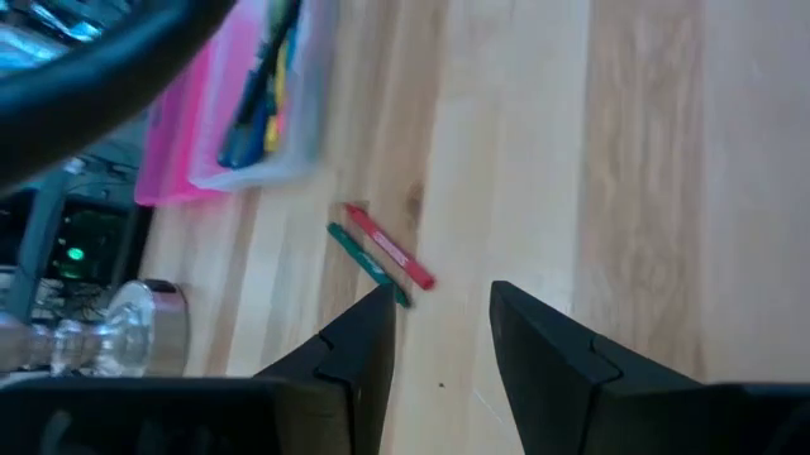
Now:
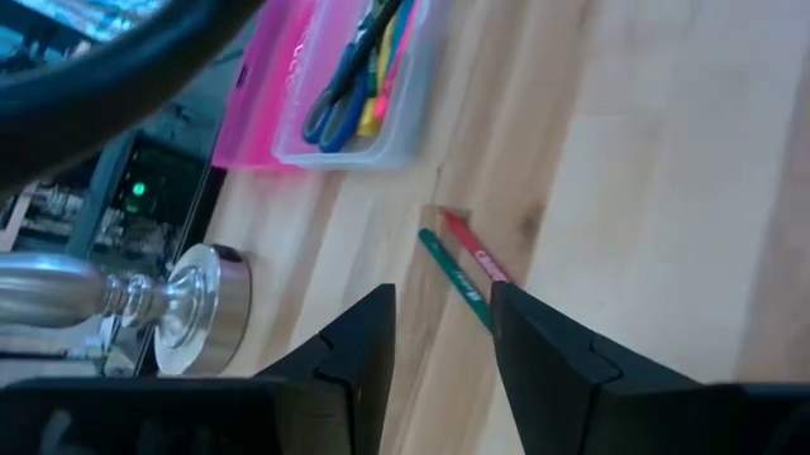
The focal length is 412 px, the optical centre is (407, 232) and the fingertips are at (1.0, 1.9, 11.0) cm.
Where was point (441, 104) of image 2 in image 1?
[335, 113]
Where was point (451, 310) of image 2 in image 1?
[361, 289]
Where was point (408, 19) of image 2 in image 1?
[295, 42]
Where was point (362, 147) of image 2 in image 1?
[272, 162]
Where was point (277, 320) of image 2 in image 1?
[214, 344]
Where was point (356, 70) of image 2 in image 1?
[256, 96]
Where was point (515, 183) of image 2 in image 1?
[400, 171]
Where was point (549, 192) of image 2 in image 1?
[426, 173]
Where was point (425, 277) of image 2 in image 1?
[338, 264]
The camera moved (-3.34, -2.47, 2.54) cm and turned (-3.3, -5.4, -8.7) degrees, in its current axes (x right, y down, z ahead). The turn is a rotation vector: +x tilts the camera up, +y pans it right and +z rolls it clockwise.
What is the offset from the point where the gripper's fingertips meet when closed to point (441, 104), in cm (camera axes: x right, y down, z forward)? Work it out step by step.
In image 1: (335, 113)
Lens distortion: small
Corrected for the turn = (335, 113) rotated by (3.3, 5.4, 8.7) degrees = (394, 81)
Shift in x = 394 - 441 = -47 px
Pixels from centre = 394 - 407 = -13 px
Depth = (focal length * move right - pixels from centre * move ahead) / shift = (412 * (-3.34) - (-13) * 2.54) / (-47) = (-1376.08 - (-33.02)) / (-47) = -1343.06 / (-47) = 28.6 cm
Right of the camera = (x - centre x) * depth / focal length = (441 - 407) * 28.6 / 412 = 2.4 cm
Down from the camera = (y - centre y) * depth / focal length = (104 - 232) * 28.6 / 412 = -8.9 cm
Offset = (right, down, depth) - fingertips = (2.4, -8.9, 28.6) - (1.0, 1.9, 11.0) = (1.4, -10.8, 17.6) cm
Would closing now pinch that exact spot? no
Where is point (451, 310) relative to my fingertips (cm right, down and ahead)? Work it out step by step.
In image 1: (361, 289)
Lens distortion: small
Corrected for the turn = (361, 289) rotated by (3.3, 5.4, 8.7) degrees = (394, 260)
Shift in x = 394 - 451 = -57 px
Pixels from centre = 394 - 407 = -13 px
Depth = (focal length * move right - pixels from centre * move ahead) / shift = (412 * (-3.34) - (-13) * 2.54) / (-57) = (-1376.08 - (-33.02)) / (-57) = -1343.06 / (-57) = 23.6 cm
Right of the camera = (x - centre x) * depth / focal length = (451 - 407) * 23.6 / 412 = 2.5 cm
Down from the camera = (y - centre y) * depth / focal length = (310 - 232) * 23.6 / 412 = 4.5 cm
Offset = (right, down, depth) - fingertips = (2.5, 4.5, 23.6) - (1.0, 1.9, 11.0) = (1.5, 2.6, 12.6) cm
Would closing now pinch that exact spot? no
